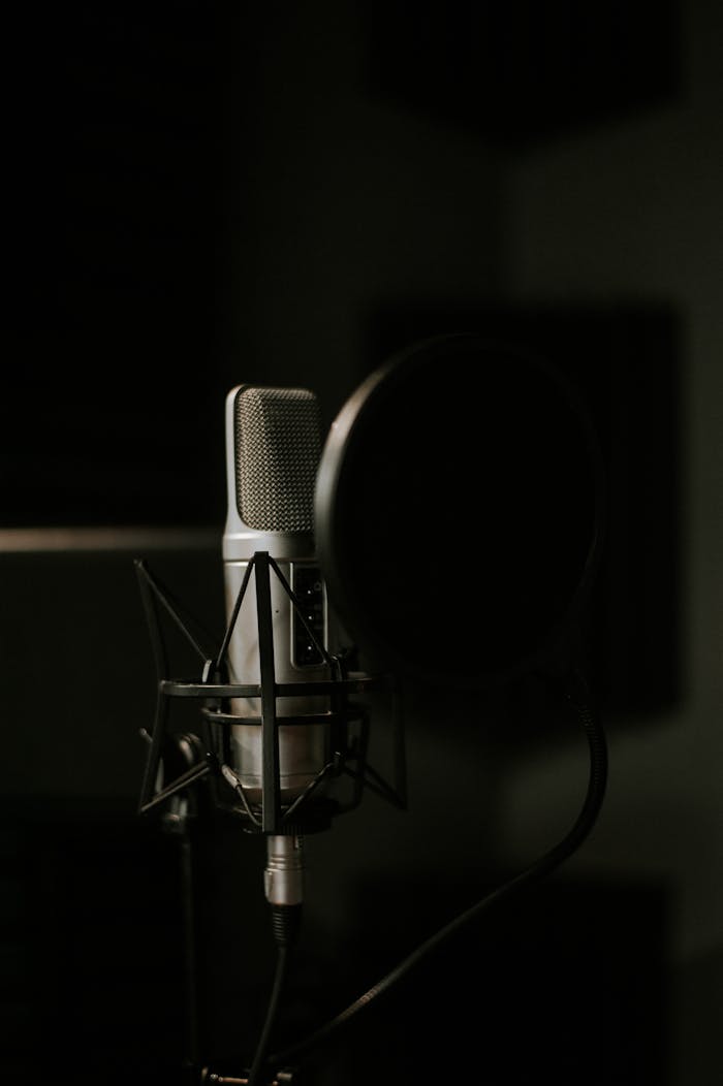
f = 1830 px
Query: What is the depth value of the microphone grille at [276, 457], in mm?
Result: About 922 millimeters.
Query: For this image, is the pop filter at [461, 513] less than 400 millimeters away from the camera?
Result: no
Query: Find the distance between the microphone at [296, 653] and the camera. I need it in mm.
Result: I'd say 909 millimeters.
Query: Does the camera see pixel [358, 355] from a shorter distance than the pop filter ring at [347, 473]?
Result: no
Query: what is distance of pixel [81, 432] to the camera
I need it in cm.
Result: Roughly 106.4 centimeters from the viewpoint.
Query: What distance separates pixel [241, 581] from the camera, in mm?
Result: About 922 millimeters.
